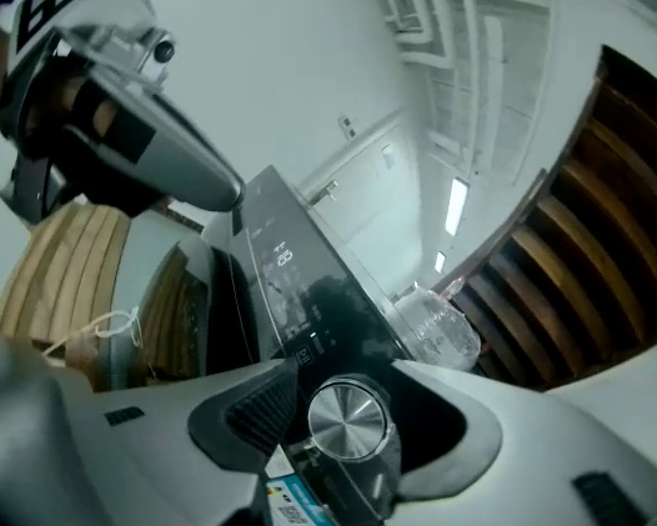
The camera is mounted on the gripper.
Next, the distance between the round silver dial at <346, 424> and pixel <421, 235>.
3.79 metres
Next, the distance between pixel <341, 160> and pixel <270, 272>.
1.70 metres
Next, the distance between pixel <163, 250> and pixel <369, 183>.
2.04 metres
